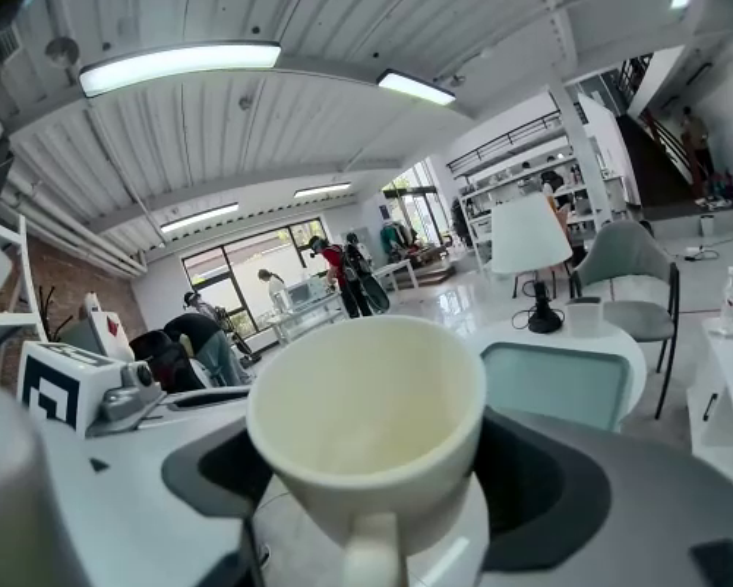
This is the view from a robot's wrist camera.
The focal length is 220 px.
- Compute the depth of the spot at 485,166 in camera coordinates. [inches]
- ~120.6 in.
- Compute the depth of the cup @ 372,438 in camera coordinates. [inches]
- ~4.4 in.
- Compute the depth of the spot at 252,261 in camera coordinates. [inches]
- ~174.4 in.
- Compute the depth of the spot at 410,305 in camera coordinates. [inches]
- ~142.9 in.
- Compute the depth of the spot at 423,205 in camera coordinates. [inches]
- ~210.1 in.
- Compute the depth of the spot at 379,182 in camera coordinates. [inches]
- ~186.7 in.
